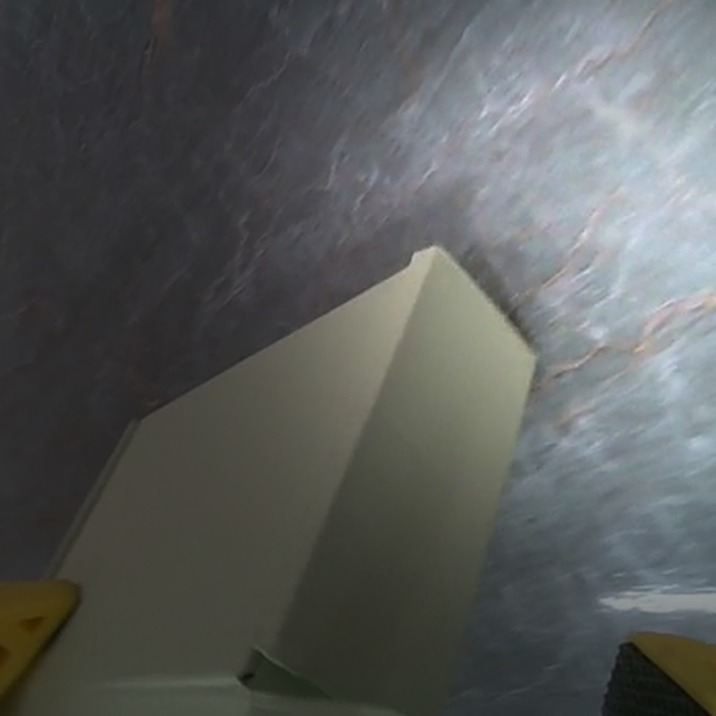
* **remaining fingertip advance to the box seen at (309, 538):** 4.3 centimeters
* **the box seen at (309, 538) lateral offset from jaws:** 0.7 centimeters to the right
